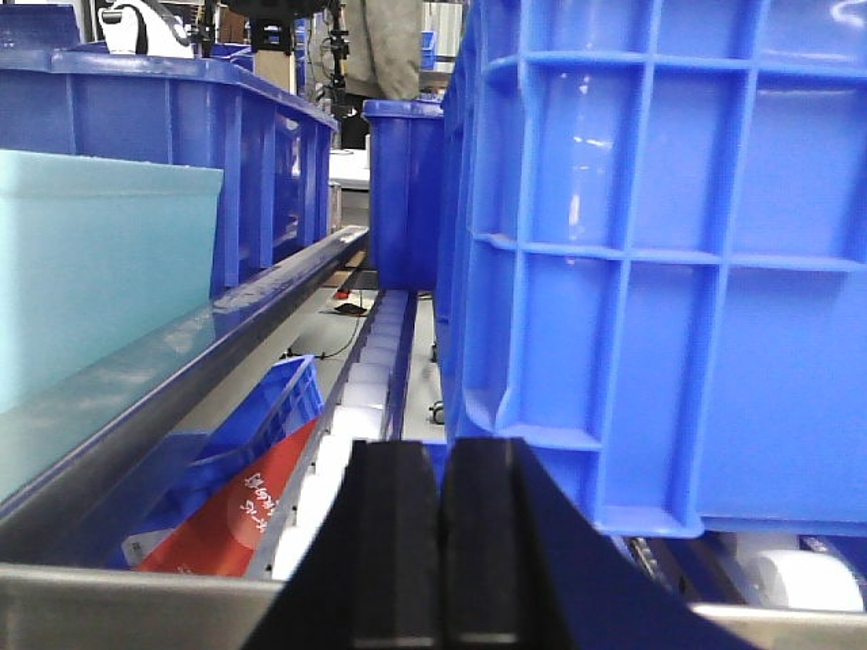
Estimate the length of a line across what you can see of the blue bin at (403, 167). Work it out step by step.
Real span ≈ 16.7 cm
Edge pixels: (403, 102), (403, 289)
Apparent span = 289 - 102 = 187 px
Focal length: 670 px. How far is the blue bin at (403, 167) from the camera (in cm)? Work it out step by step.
Depth = focal length × real span / apparent span = 670 × 16.7 / 187 = 59.8 cm
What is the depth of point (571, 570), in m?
0.07
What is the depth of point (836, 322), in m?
0.20
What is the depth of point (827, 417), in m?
0.21
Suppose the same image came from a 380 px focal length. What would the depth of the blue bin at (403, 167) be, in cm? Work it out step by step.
Depth = focal length × real span / apparent span = 380 × 16.7 / 187 = 33.9 cm
